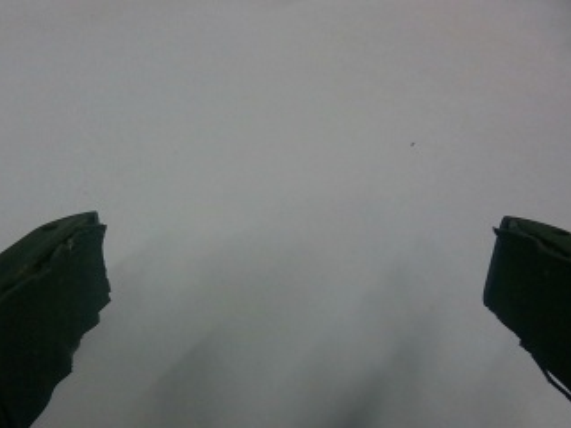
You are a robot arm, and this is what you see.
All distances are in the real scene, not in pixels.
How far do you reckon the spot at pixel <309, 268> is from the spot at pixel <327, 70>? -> 13.6 cm.
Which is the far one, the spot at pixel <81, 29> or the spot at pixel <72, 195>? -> The spot at pixel <81, 29>.
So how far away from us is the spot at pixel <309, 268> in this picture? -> 14.5 cm.
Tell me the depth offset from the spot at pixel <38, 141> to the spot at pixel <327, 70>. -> 6.4 cm.
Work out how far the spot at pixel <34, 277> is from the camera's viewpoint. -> 6.3 cm.
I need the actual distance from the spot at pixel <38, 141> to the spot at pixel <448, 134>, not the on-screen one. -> 19.9 cm.
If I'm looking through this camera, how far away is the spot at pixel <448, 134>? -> 20.6 cm.
